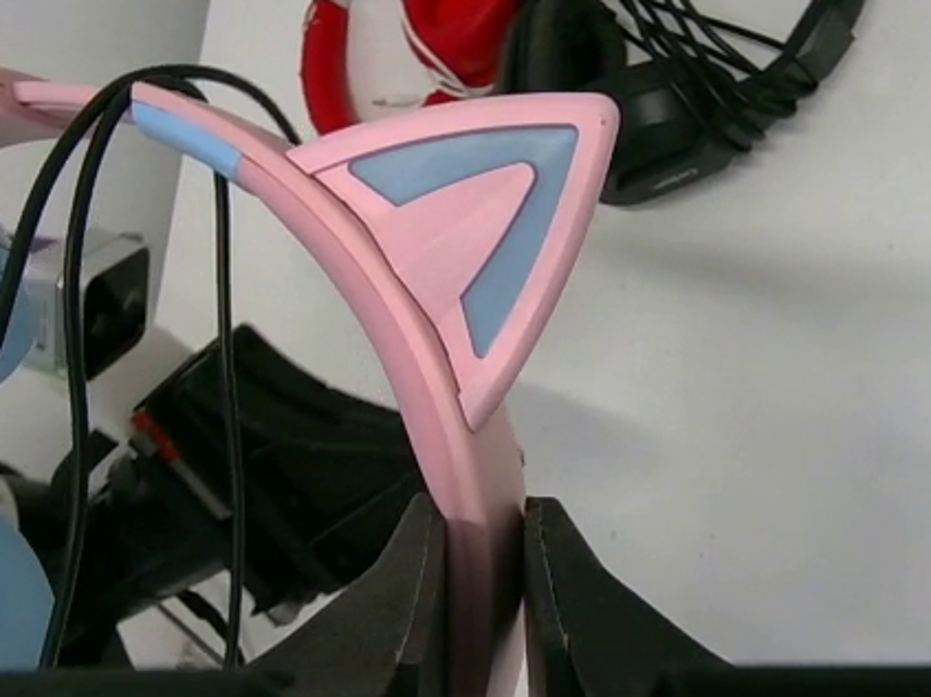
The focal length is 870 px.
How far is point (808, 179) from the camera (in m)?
0.393
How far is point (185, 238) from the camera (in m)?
0.723
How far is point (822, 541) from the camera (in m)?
0.385
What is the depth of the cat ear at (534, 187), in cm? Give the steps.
True size ~ 3.8 cm
Opposite edges: (400, 278), (615, 133)
Apparent size = sqrt((615 - 400)**2 + (278 - 133)**2) = 259 px
Depth = focal length * true size / apparent size = 870 * 3.8 / 259 = 12.8 cm
